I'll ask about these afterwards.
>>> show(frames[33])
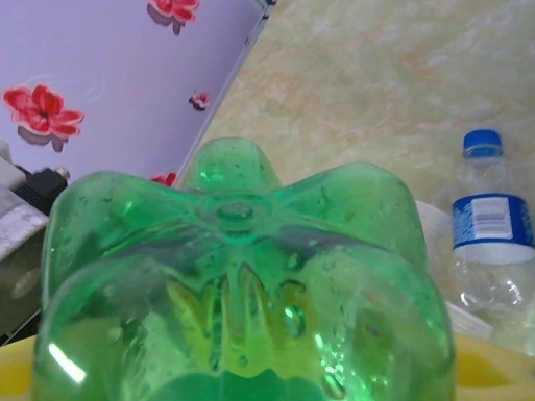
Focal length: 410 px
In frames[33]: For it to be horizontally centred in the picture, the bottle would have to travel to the left.
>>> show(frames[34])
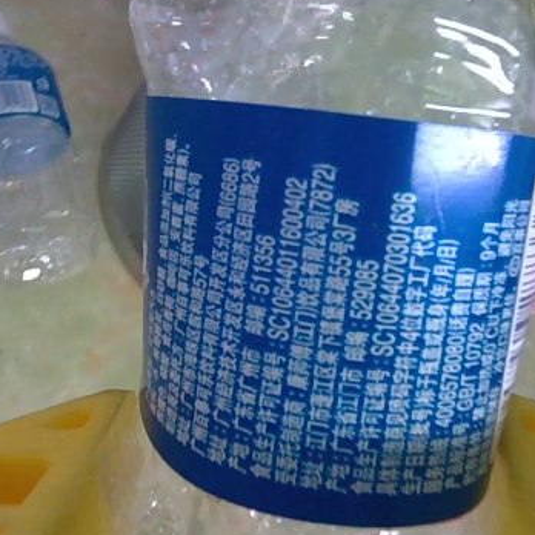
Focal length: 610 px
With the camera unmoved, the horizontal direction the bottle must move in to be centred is right.
